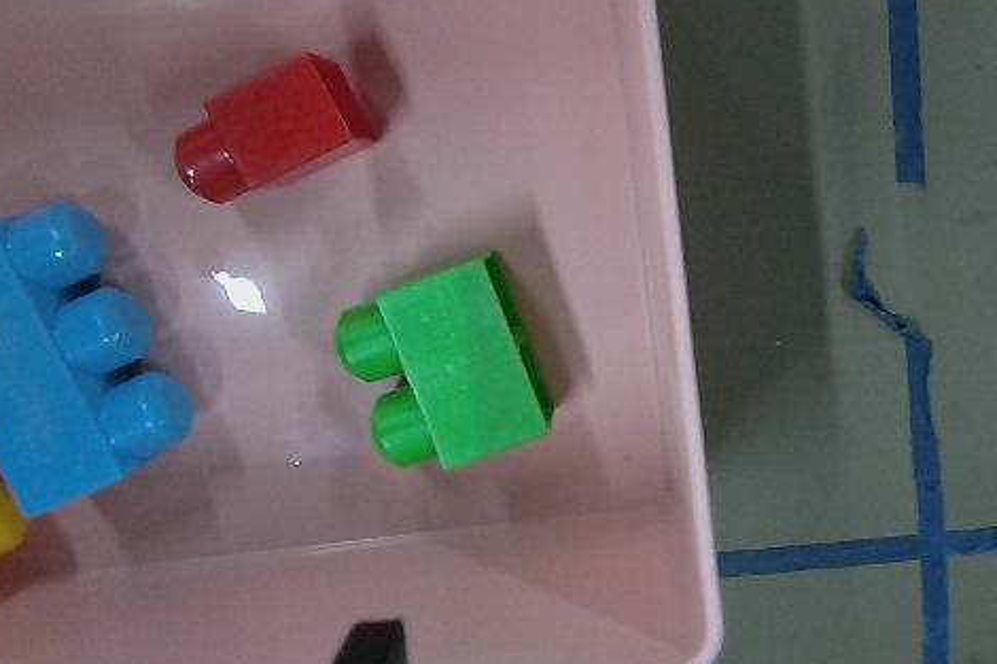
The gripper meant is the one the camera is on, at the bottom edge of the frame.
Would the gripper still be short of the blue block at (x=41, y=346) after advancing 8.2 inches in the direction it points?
no
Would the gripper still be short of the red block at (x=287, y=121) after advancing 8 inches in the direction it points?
no
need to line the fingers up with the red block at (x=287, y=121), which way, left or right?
left
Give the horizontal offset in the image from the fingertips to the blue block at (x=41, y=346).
20.4 centimeters left
